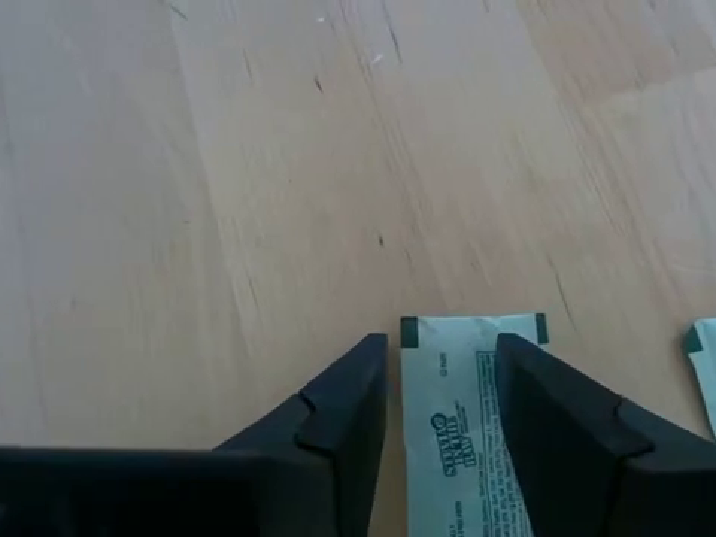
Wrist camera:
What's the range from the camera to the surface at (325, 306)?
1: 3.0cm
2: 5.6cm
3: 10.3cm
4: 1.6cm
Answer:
3
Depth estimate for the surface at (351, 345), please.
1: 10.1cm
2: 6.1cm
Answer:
1
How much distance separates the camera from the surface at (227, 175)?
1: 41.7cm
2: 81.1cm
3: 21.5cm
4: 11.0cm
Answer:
4
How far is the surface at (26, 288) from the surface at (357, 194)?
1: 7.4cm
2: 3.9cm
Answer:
1
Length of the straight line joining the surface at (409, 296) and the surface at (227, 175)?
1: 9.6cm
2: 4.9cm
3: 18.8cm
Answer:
2
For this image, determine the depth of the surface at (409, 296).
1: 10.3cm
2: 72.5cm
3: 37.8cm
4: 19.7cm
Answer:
1
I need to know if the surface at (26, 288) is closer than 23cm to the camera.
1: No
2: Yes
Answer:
2
